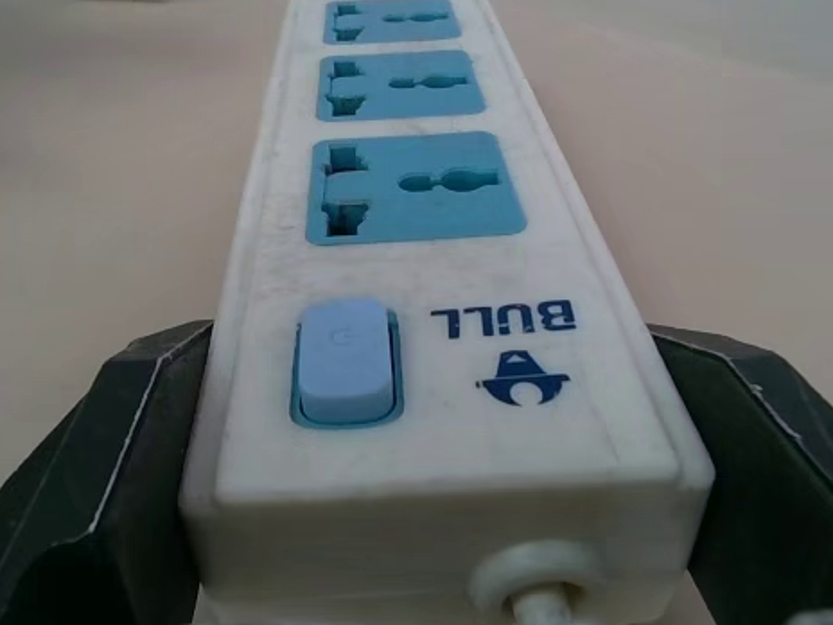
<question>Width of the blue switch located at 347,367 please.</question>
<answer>1.1 centimetres</answer>
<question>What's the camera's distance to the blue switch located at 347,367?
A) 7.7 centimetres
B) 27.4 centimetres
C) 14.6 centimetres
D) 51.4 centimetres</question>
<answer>A</answer>
